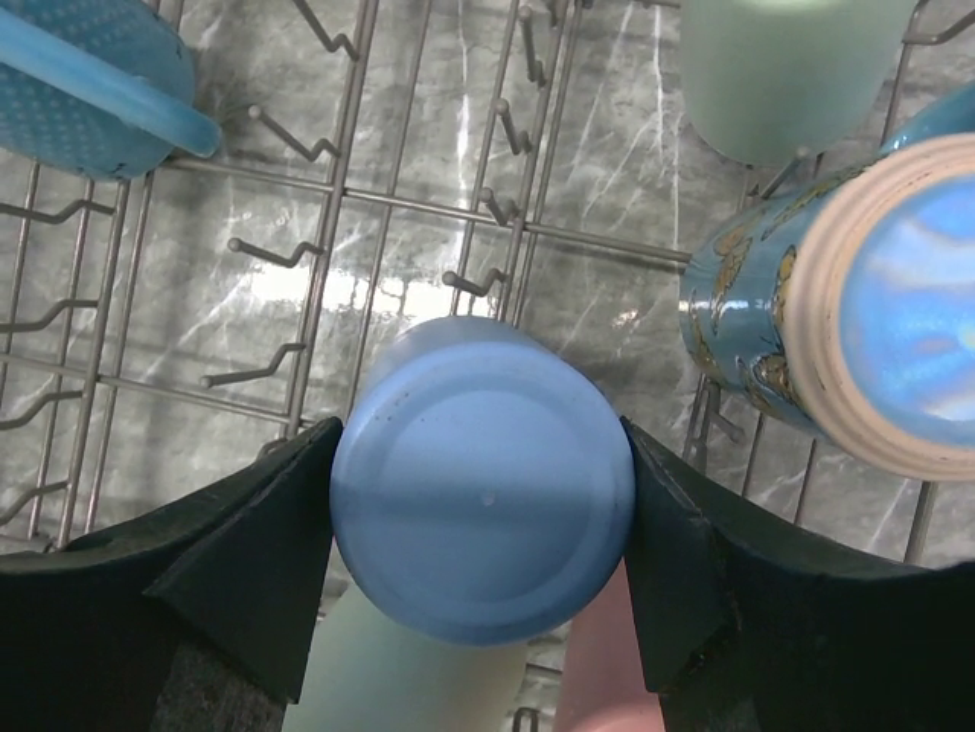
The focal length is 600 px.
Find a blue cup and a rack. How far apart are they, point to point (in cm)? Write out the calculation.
Blue cup: pixel (482, 473), depth: about 11.3 cm
Rack: pixel (46, 510), depth: about 32.4 cm
Offset across the image: about 25.2 cm
Depth offset = 32.4 - 11.3 = 21.1 cm
Distance = sqrt(offset across the image^2 + depth offset^2) = sqrt(25.2^2 + 21.1^2) = 32.9 cm
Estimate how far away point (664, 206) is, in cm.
30.1
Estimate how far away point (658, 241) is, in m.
0.302
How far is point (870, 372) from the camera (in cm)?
13.8
